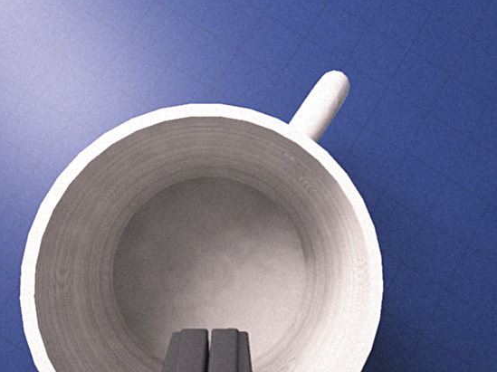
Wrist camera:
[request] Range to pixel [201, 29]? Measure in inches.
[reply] 9.3 inches
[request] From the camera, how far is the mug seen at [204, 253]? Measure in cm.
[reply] 21.7 centimetres
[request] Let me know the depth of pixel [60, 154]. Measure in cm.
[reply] 22.3 centimetres
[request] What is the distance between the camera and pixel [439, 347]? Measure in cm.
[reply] 22.2 centimetres
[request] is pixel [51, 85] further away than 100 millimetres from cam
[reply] yes
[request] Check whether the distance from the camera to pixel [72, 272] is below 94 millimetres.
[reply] no
